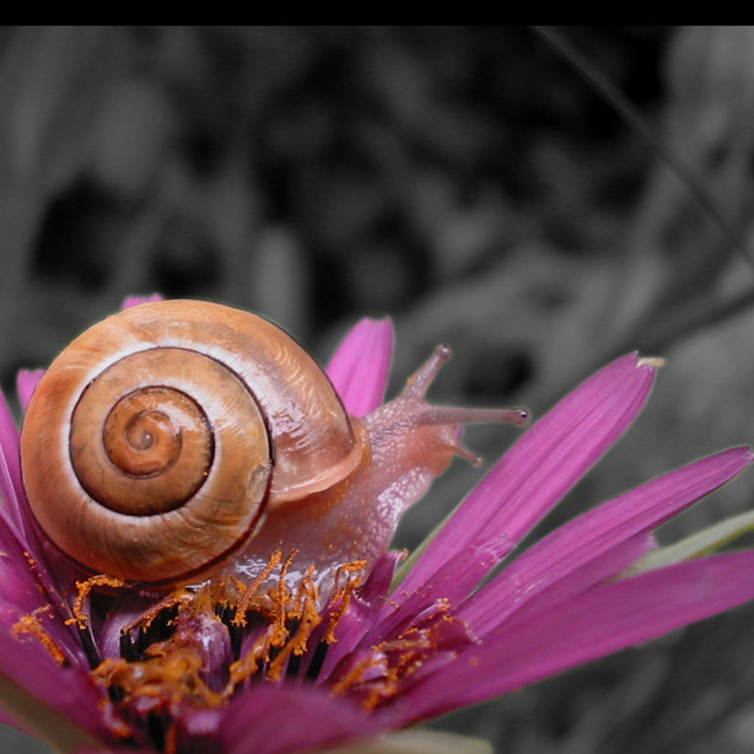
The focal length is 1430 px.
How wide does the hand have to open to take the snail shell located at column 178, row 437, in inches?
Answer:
Probably around 0.6 inches.
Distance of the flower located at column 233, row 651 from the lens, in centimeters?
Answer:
It's roughly 7.3 centimeters from the lens.
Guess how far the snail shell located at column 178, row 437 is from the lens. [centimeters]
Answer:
I'd say 6.9 centimeters.
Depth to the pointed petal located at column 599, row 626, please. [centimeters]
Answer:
Roughly 6.2 centimeters from the viewpoint.
